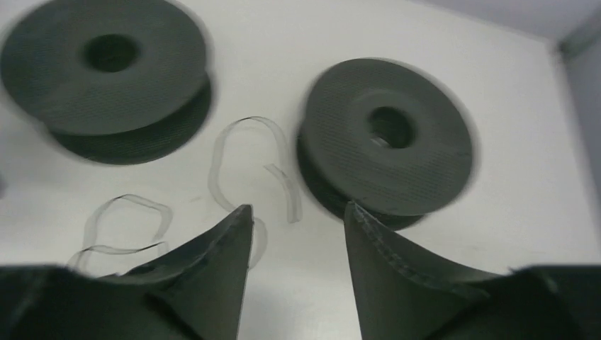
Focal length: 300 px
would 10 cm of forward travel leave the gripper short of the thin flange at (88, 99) yes
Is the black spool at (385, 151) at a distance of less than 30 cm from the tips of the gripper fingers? yes
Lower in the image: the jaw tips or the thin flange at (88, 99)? the jaw tips
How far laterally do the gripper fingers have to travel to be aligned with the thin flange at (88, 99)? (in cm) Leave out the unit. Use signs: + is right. -19.6
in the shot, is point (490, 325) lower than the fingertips yes
